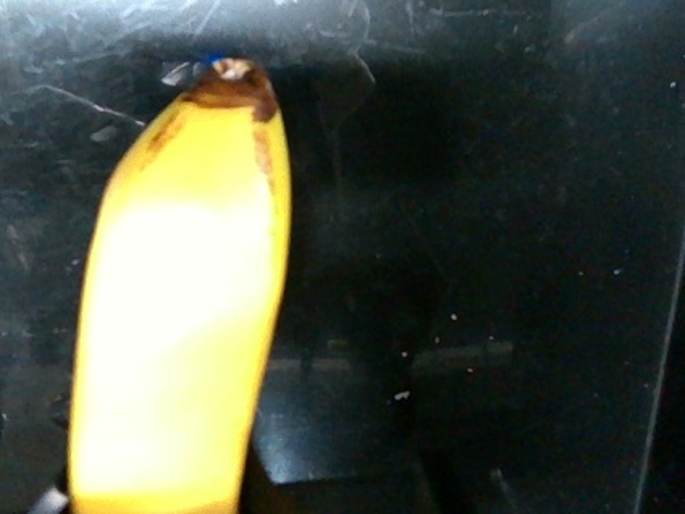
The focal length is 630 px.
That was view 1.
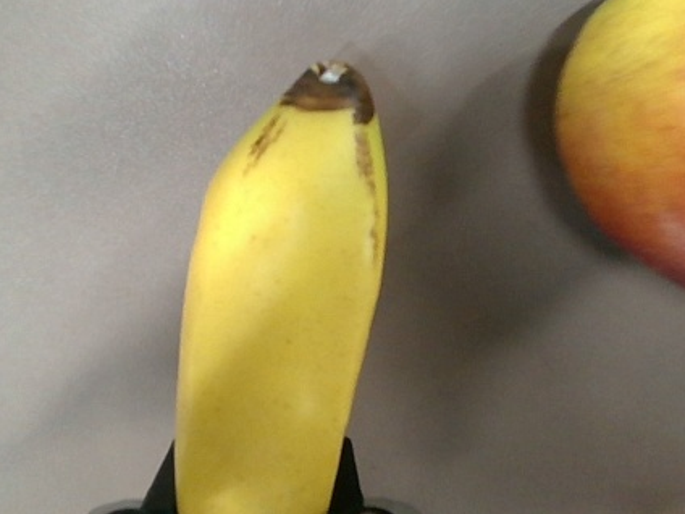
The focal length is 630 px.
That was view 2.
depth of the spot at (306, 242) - 104mm
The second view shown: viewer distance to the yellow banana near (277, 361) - 108mm
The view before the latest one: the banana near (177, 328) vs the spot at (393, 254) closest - The banana near (177, 328)
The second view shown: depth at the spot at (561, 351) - 198mm
